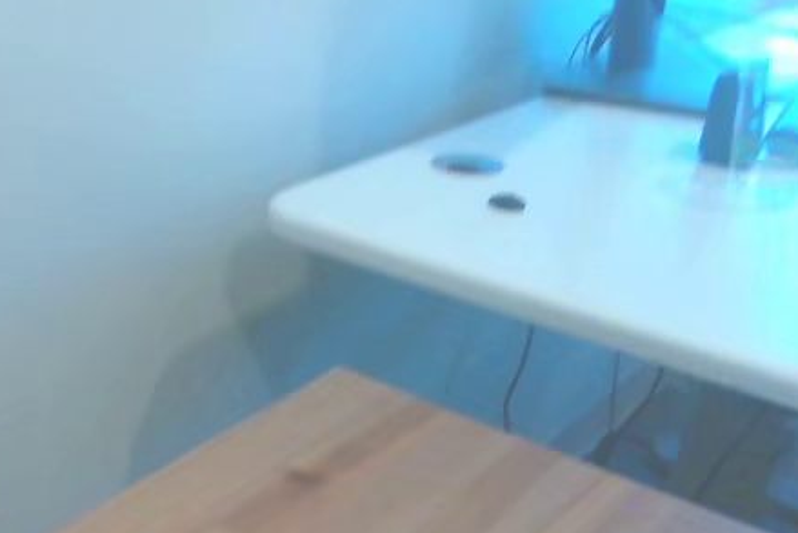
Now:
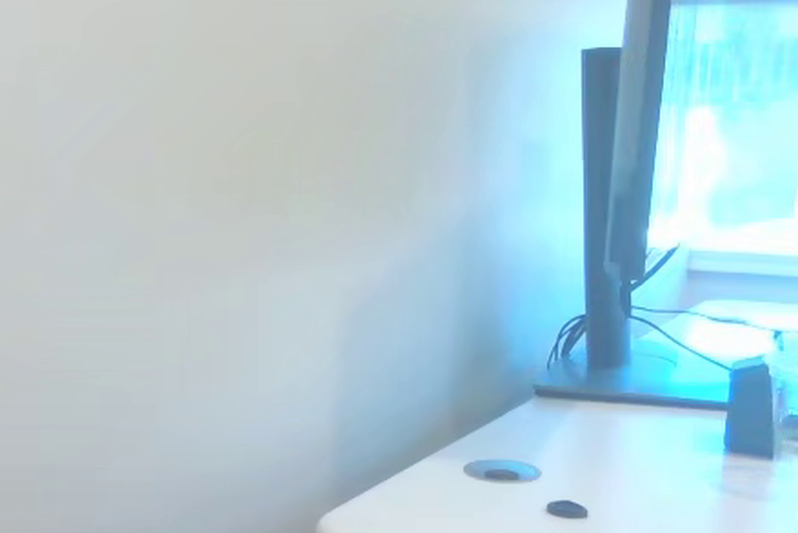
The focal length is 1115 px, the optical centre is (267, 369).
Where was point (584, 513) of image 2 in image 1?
[521, 208]
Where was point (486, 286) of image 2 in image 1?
out of view
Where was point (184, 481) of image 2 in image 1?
[146, 153]
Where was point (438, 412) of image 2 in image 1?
[441, 108]
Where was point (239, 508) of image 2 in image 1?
[207, 184]
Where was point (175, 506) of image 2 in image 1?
[137, 176]
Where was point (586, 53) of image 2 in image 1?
out of view
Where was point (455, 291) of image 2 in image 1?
out of view
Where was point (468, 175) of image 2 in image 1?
out of view
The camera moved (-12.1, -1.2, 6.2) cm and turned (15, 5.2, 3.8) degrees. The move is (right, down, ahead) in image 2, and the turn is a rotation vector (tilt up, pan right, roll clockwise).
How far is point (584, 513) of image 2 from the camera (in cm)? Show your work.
Same point in image 1: (521, 208)
Lens distortion: small
Without the rotation = (521, 208) rotated by (-15, -5.2, -3.8) degrees = (414, 489)
Parallax in x = 414 − 584 = -170 px
Pixels from centre = 414 − 267 = 147 px
Depth = (focal length × move right − pixels from centre × move ahead) / parallax = (1115 × (-12.1) − 147 × 6.2) / (-170) = (-13491.5 − 911.4) / (-170) = -14402.9 / (-170) = 84.7 cm
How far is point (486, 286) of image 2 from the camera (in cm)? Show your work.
Same point in image 1: out of view, so can't triangulate
Estimated depth ≈ 130.3 cm
